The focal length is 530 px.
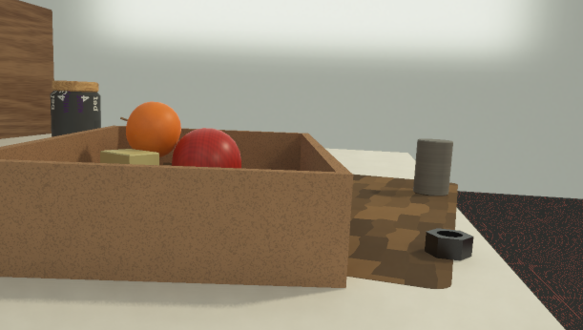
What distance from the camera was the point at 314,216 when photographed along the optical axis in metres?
0.335

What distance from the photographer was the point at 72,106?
76.8 cm

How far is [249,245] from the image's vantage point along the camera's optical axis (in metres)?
0.336

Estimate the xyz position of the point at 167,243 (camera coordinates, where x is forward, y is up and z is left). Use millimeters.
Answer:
(333, -50, 79)

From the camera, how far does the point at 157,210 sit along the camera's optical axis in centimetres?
33.0

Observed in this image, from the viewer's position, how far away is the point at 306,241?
1.105 feet

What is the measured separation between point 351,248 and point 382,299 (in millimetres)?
111

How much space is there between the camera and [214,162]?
540mm

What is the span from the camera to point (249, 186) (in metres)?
0.331

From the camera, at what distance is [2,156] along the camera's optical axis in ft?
1.260

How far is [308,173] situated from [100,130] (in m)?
0.369

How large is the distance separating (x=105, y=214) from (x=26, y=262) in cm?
6.1

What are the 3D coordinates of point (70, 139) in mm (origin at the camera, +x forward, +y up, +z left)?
(518, 25, 220)

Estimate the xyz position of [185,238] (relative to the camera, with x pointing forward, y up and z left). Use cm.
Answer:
(33.3, -4.7, 6.8)

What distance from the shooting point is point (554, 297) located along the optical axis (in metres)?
2.321

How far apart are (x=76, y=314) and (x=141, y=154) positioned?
260 millimetres

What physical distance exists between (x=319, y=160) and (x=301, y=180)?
124 millimetres
